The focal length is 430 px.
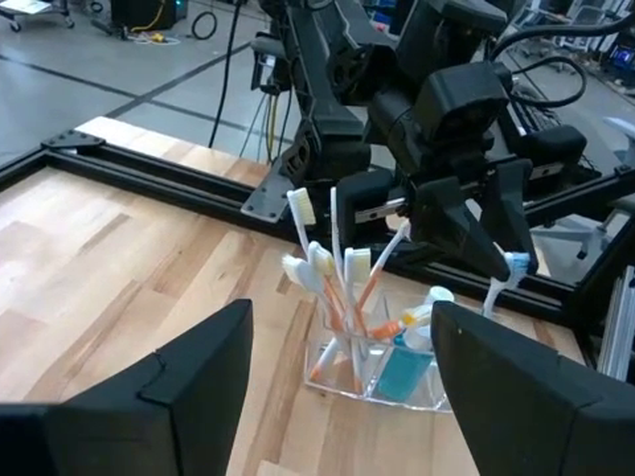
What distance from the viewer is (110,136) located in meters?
0.660

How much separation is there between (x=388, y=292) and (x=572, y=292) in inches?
9.23

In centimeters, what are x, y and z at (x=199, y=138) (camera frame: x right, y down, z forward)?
(-71.5, -60.1, 256.4)

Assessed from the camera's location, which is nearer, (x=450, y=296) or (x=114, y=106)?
(x=450, y=296)

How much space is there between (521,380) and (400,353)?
29.3cm

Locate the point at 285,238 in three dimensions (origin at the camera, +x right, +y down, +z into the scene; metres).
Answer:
(-0.042, 0.001, 0.553)

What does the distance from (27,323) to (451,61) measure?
420 millimetres

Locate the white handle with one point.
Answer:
(495, 294)

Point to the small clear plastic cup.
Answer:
(369, 366)

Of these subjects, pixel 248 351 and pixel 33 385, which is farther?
pixel 33 385

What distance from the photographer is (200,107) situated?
2918mm

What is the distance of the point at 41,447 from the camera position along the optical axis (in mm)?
35

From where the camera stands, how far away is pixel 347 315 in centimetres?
32.1

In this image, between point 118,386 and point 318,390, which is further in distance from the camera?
point 318,390

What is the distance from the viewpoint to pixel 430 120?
11.50 inches

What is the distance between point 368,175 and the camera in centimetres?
30.6

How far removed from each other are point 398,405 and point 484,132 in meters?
0.246

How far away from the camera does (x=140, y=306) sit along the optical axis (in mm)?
416

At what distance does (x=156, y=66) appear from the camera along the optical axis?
3356 mm
